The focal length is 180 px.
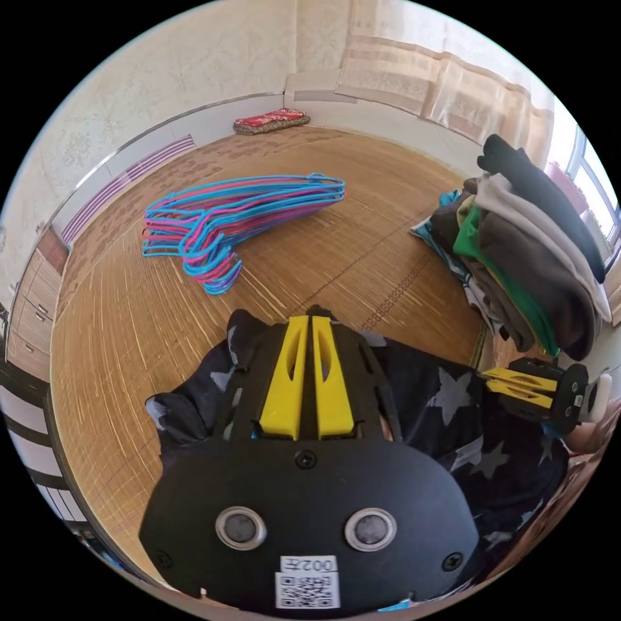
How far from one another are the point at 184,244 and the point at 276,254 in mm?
183

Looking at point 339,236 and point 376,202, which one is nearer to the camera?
point 339,236

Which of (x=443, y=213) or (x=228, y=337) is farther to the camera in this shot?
(x=443, y=213)

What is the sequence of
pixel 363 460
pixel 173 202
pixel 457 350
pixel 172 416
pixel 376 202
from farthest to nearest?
pixel 376 202 → pixel 173 202 → pixel 457 350 → pixel 172 416 → pixel 363 460

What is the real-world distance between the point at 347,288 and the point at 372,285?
1.96 inches

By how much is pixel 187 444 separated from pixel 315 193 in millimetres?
495

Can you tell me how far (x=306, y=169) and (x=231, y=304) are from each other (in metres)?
0.63

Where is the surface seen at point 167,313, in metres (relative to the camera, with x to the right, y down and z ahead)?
(-0.289, -0.005, 0.295)

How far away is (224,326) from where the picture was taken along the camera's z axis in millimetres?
284

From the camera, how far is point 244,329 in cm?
23.3

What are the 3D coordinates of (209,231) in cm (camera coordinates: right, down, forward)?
(-18.6, -15.2, 27.6)

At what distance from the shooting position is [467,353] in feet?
0.86

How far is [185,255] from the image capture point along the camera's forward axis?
0.21 meters

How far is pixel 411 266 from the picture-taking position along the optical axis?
35.2 cm

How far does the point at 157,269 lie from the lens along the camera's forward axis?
0.35m

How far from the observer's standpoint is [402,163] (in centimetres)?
70.4

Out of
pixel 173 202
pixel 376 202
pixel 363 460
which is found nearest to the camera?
pixel 363 460

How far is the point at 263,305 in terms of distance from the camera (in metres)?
0.30

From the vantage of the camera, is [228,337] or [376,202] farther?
[376,202]

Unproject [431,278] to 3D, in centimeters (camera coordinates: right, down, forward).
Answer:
(25.5, -8.1, 34.0)

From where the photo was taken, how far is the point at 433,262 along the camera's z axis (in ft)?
1.19

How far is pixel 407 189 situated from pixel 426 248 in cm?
34.9

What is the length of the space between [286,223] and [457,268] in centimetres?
42.4
